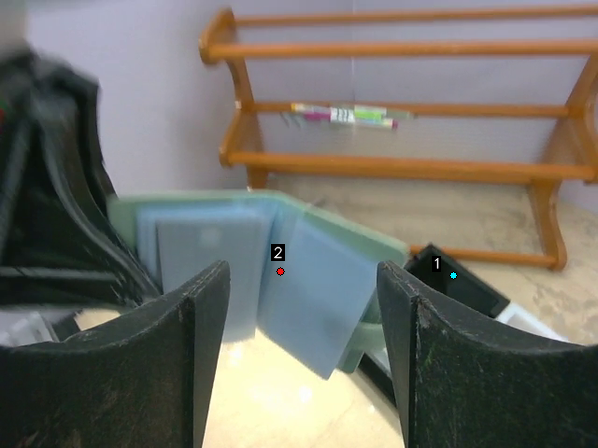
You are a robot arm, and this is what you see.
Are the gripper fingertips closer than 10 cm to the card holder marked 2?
yes
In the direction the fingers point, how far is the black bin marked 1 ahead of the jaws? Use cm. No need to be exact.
~17 cm
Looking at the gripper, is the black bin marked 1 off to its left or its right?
right
